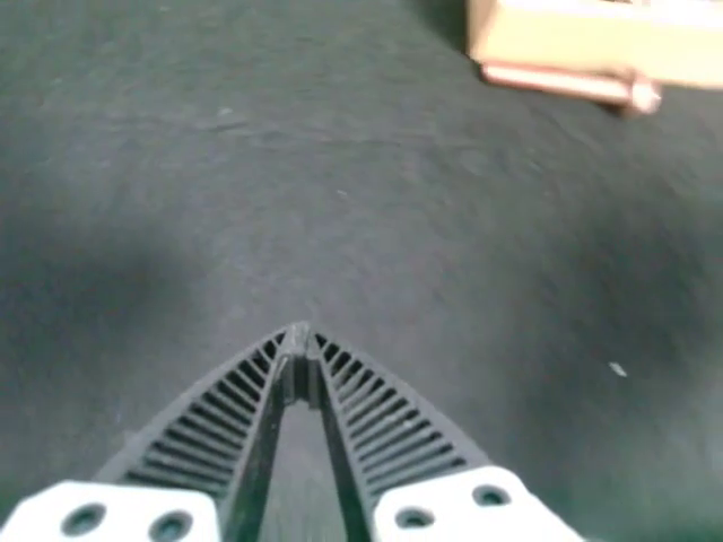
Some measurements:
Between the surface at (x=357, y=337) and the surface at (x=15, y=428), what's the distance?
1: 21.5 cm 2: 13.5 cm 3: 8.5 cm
2: 13.5 cm
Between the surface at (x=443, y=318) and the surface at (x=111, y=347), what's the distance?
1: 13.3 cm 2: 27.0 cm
1: 13.3 cm
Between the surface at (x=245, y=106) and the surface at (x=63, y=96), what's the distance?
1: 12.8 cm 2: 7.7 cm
2: 7.7 cm
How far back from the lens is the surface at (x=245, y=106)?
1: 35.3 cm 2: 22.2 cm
2: 22.2 cm
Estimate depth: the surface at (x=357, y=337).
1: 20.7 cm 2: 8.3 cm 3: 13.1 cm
1: 20.7 cm
